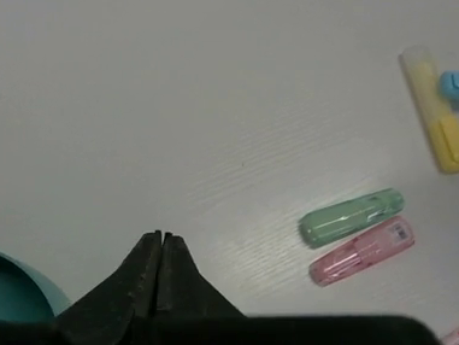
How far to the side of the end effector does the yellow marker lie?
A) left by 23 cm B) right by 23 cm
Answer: B)
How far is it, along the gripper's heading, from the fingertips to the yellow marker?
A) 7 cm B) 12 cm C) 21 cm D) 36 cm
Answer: C)
